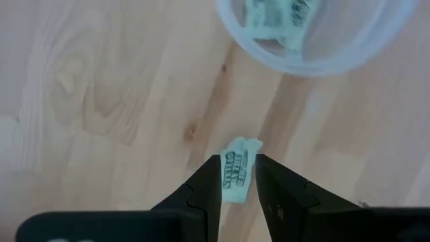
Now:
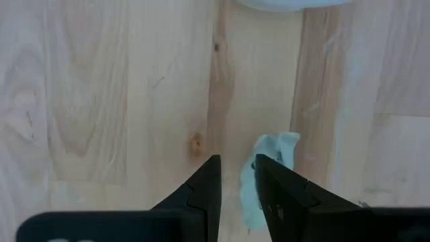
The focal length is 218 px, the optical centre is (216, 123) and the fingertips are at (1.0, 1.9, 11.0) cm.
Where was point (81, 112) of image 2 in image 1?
[114, 86]
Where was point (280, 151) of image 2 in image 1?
[247, 151]
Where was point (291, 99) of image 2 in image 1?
[264, 116]
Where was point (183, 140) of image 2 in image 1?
[182, 126]
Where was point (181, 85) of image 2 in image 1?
[192, 87]
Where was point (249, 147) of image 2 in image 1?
[226, 142]
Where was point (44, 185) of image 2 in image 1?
[71, 130]
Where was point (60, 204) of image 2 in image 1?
[79, 149]
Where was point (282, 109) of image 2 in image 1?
[256, 122]
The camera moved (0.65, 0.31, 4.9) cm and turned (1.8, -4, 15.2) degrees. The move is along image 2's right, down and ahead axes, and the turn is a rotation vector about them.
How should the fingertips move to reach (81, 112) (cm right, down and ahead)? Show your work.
In image 1: (114, 86)
Lens distortion: small
Corrected for the turn = (114, 86) rotated by (-1.8, 4, -15.2) degrees = (127, 119)
Parallax in x = 127 - 81 = 46 px
Pixels from centre = 127 - 216 = -89 px
Depth = (focal length · move right - pixels from centre · move ahead) / parallax = (218 · 0.65 - (-89) · 4.9) / 46 = (141.7 - (-436.1)) / 46 = 577.8 / 46 = 12.6 cm
Right of the camera = (x - centre x) · depth / focal length = (81 - 216) · 12.6 / 218 = -7.8 cm
Down from the camera = (y - centre y) · depth / focal length = (112 - 123) · 12.6 / 218 = -0.6 cm
From the fingertips = (right, down, depth) - fingertips = (-7.8, -0.6, 12.6) - (1.0, 1.9, 11.0) = (-8.8, -2.5, 1.6) cm
Between the fingers? no
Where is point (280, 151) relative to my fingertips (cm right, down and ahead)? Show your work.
In image 1: (247, 151)
Lens distortion: small
Corrected for the turn = (247, 151) rotated by (-1.8, 4, -15.2) degrees = (270, 147)
Parallax in x = 270 - 280 = -10 px
Pixels from centre = 270 - 216 = 54 px
Depth = (focal length · move right - pixels from centre · move ahead) / parallax = (218 · 0.65 - 54 · 4.9) / (-10) = (141.7 - 264.6) / (-10) = -122.9 / (-10) = 12.3 cm
Right of the camera = (x - centre x) · depth / focal length = (280 - 216) · 12.3 / 218 = 3.6 cm
Down from the camera = (y - centre y) · depth / focal length = (151 - 123) · 12.3 / 218 = 1.6 cm
From the fingertips = (right, down, depth) - fingertips = (3.6, 1.6, 12.3) - (1.0, 1.9, 11.0) = (2.6, -0.3, 1.3) cm
Between the fingers? maybe
